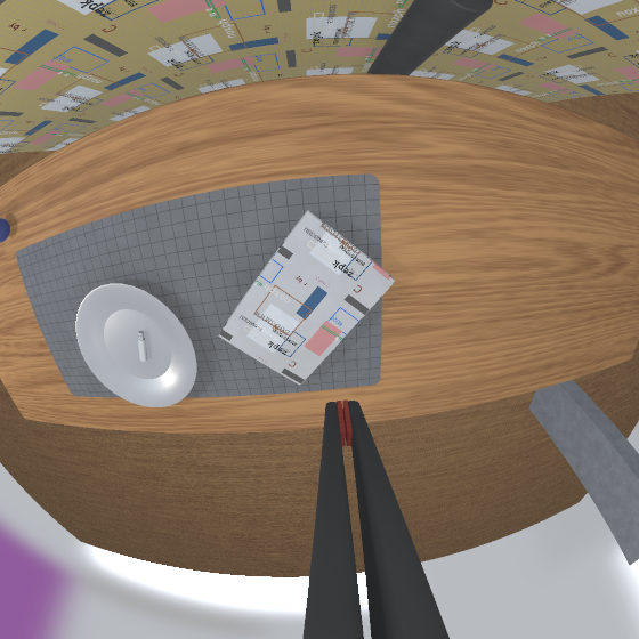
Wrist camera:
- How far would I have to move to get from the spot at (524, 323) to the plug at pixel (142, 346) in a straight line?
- Best guess: 625 mm.
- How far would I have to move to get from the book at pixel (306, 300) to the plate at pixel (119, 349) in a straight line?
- Best guess: 325 mm.
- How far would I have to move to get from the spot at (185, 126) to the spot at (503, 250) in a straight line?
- Best guess: 464 mm.
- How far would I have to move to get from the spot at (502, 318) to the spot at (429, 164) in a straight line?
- Best guess: 271 mm.
